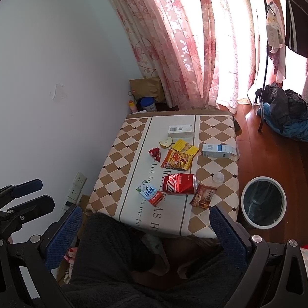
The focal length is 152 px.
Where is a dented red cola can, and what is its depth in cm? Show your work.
Pixel: (179, 184)
Opposite edges: (162, 183), (197, 184)
Size in pixels = sqrt((197 - 162)**2 + (184 - 183)**2) = 35 px
Actual size ~ 11.3 cm
Distance from the camera = focal length * actual size / size in pixels = 152 * 11.3 / 35 = 49.1 cm
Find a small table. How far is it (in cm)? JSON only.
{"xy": [122, 153], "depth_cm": 70.2}
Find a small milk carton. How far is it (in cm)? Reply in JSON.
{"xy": [149, 192], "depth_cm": 51.4}
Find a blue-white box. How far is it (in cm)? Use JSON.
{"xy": [218, 151], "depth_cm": 50.7}
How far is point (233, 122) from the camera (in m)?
0.599
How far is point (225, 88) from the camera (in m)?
1.039
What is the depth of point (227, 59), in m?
0.805
